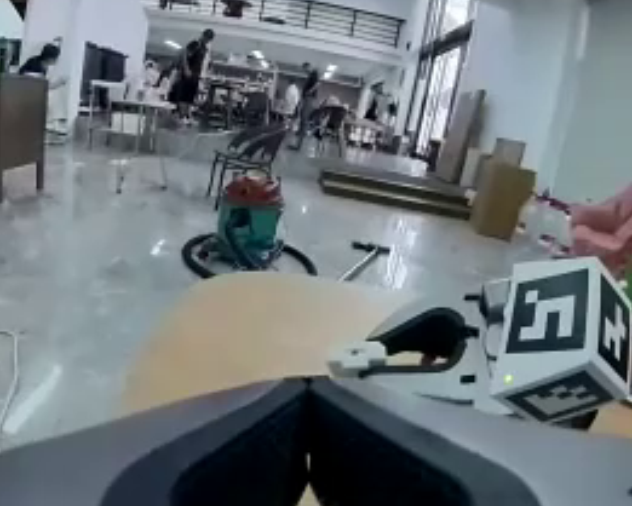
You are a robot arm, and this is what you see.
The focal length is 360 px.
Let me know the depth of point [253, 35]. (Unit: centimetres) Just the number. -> 455
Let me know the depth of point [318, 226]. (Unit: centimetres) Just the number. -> 263
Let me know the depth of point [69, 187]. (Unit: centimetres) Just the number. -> 225
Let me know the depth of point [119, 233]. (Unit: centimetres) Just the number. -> 177
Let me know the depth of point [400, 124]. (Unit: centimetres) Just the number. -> 493
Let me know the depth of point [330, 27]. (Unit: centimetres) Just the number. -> 452
